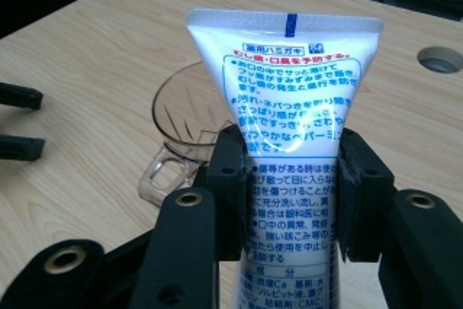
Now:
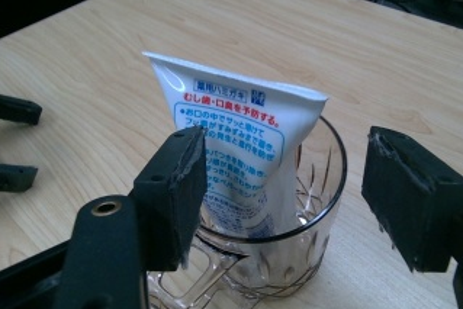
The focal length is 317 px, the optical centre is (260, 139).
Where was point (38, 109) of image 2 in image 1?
[39, 95]
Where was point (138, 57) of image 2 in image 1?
[123, 48]
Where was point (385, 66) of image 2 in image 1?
hidden
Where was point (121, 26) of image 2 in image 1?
[105, 24]
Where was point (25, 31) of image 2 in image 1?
[18, 33]
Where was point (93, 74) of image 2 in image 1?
[84, 65]
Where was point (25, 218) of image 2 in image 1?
[38, 180]
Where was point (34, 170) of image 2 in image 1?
[42, 141]
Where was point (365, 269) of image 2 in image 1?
hidden
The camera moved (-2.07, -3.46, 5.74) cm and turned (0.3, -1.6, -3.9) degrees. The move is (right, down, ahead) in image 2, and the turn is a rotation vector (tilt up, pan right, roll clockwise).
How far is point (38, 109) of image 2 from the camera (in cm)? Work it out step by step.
In image 1: (39, 95)
Lens distortion: small
Corrected for the turn = (39, 95) rotated by (-0.3, 1.6, 3.9) degrees = (55, 83)
Shift in y = 83 − 109 = -26 px
Pixels from centre = 83 − 139 = -56 px
Depth = (focal length × move down − pixels from centre × move ahead) ÷ shift = (317 × (-3.46) − (-56) × 5.74) ÷ (-26) = (-1096.82 − (-321.44)) ÷ (-26) = -775.38 ÷ (-26) = 29.8 cm
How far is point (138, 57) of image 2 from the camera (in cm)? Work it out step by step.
In image 1: (123, 48)
Lens distortion: small
Corrected for the turn = (123, 48) rotated by (-0.3, 1.6, 3.9) degrees = (140, 42)
Shift in y = 42 − 57 = -15 px
Pixels from centre = 42 − 139 = -97 px
Depth = (focal length × move down − pixels from centre × move ahead) ÷ shift = (317 × (-3.46) − (-97) × 5.74) ÷ (-15) = (-1096.82 − (-556.78)) ÷ (-15) = -540.04 ÷ (-15) = 36.0 cm
